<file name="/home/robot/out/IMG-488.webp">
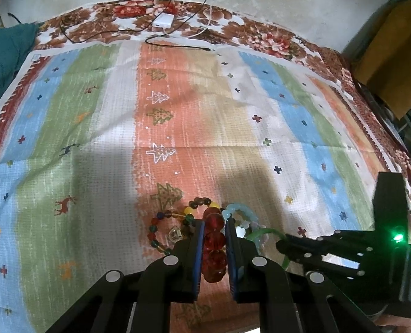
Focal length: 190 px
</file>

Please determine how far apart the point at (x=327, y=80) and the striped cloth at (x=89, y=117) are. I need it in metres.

roughly 0.993 m

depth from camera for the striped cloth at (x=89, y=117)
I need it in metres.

roughly 0.263 m

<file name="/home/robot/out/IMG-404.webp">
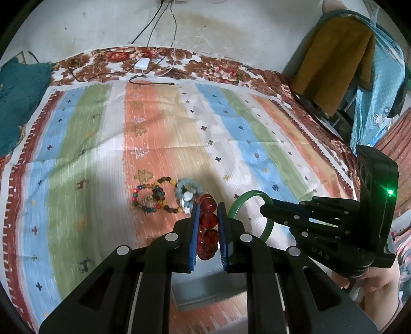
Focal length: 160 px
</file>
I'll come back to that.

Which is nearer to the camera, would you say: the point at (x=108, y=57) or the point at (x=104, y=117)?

the point at (x=104, y=117)

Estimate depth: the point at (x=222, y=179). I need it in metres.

roughly 0.369 m

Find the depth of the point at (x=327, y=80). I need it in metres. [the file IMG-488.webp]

roughly 0.729 m

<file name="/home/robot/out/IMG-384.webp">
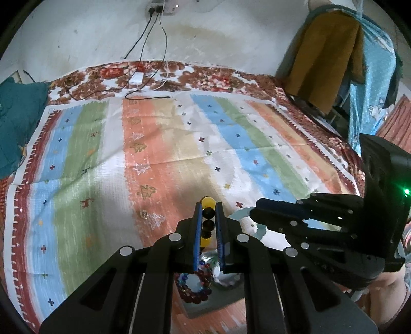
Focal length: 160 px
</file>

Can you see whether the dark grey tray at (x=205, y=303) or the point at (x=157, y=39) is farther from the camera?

the point at (x=157, y=39)

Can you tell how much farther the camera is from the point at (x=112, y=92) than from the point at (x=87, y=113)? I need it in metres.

roughly 0.131 m

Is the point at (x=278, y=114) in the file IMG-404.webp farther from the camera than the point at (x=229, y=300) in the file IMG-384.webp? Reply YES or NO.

YES

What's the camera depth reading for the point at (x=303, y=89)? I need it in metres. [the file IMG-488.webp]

roughly 0.545 m

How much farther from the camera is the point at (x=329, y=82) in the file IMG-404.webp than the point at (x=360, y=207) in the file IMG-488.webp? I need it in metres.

0.438 m

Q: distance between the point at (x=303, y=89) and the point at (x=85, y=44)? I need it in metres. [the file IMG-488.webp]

roughly 0.722 m

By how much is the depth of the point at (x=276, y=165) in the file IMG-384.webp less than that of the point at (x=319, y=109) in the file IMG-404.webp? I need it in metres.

0.516 m

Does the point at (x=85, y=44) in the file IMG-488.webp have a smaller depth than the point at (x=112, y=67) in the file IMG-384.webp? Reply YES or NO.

YES

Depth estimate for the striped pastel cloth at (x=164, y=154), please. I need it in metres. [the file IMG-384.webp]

roughly 0.402 m

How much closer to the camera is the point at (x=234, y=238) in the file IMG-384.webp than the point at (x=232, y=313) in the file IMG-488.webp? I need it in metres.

0.092 m

